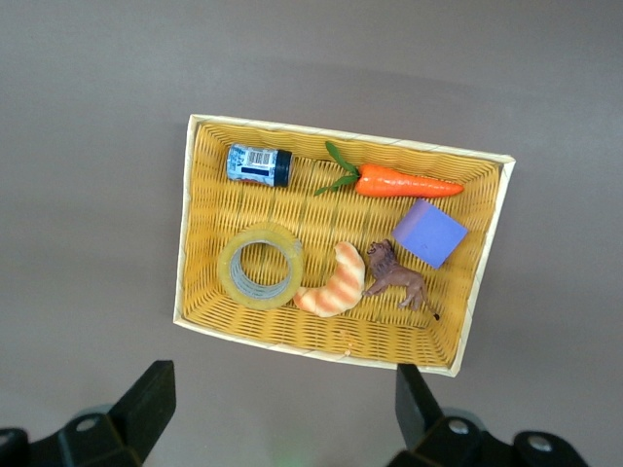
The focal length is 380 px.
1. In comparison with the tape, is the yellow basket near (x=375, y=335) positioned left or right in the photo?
Right
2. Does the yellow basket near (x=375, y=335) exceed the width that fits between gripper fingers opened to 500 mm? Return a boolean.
False
